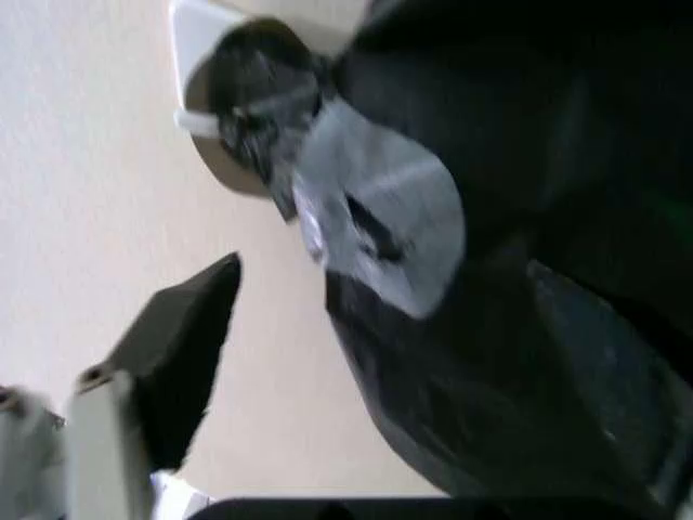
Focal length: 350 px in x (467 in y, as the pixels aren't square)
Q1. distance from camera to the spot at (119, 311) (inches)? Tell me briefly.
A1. Close to 13.3 inches.

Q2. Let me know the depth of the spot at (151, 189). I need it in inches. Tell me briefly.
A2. About 9.7 inches from the camera.

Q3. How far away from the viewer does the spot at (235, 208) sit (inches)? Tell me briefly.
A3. Estimated at 9.1 inches.

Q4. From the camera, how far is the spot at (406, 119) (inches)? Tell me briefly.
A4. About 4.9 inches.

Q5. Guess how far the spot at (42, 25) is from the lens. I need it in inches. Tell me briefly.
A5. Roughly 8.2 inches.

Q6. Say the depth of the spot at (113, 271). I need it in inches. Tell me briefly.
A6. Around 12.2 inches.

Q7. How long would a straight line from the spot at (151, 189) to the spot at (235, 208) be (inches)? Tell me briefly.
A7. 2.7 inches

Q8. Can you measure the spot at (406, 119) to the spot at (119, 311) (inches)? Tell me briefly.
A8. 12.9 inches

